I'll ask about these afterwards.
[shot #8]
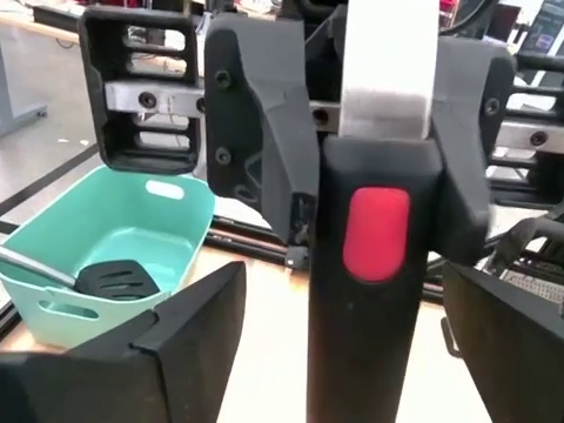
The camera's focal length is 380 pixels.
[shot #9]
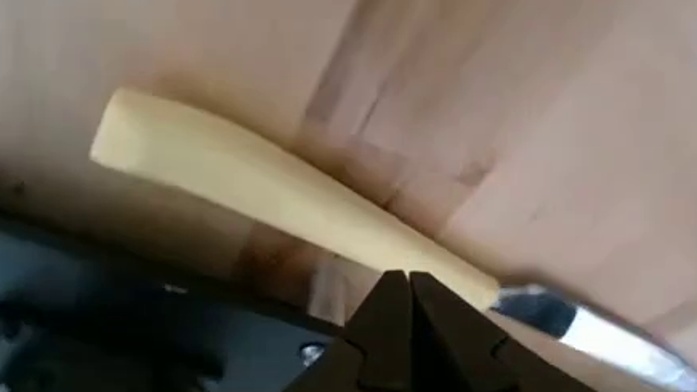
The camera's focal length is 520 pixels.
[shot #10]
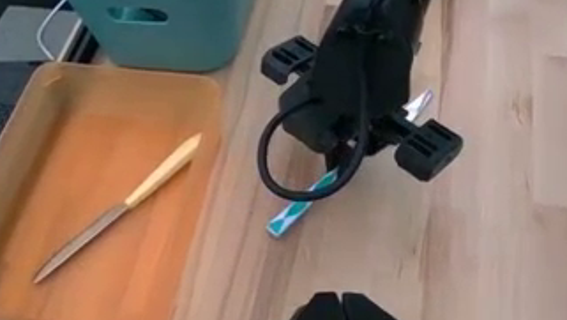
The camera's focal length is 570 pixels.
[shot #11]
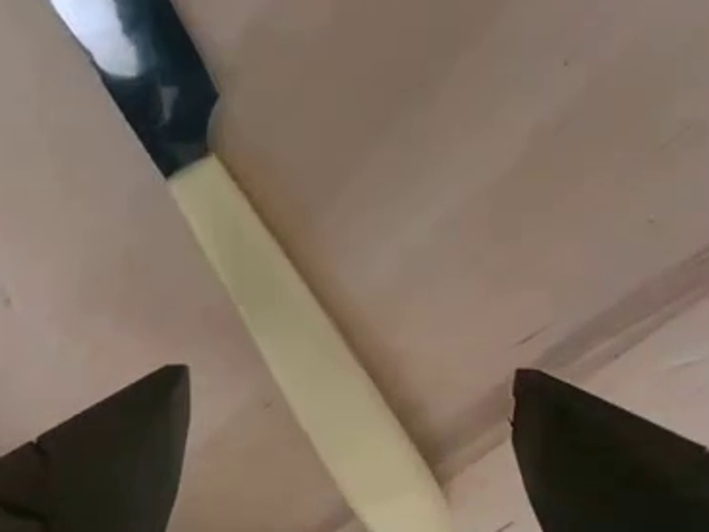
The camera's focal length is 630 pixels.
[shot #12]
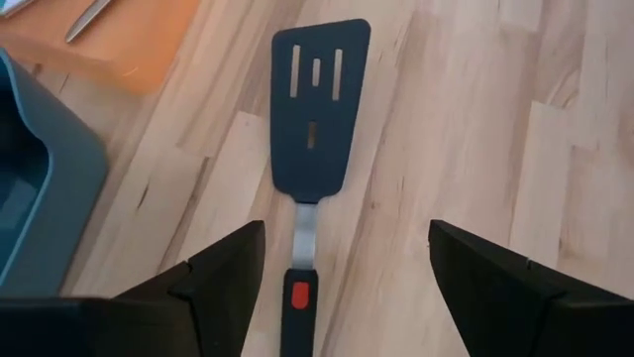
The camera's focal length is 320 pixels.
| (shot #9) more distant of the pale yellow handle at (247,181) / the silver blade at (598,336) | The silver blade |
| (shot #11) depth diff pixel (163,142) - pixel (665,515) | 3.5 cm |
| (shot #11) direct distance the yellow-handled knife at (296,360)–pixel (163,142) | 5.1 cm |
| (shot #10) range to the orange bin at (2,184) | 52.5 cm |
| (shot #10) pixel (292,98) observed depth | 43.6 cm |
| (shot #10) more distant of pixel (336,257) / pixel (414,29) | Pixel (336,257) |
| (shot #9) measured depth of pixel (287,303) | 16.5 cm |
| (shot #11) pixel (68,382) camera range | 14.0 cm |
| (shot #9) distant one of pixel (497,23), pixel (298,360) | Pixel (298,360) |
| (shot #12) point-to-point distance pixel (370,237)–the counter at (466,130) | 14.0 cm |
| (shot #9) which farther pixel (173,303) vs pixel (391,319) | Pixel (173,303) |
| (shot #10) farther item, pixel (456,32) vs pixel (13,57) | Pixel (13,57) |
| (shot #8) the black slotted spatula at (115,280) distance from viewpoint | 54.3 cm |
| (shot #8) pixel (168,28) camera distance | 12.9 cm |
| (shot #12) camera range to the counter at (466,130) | 30.7 cm |
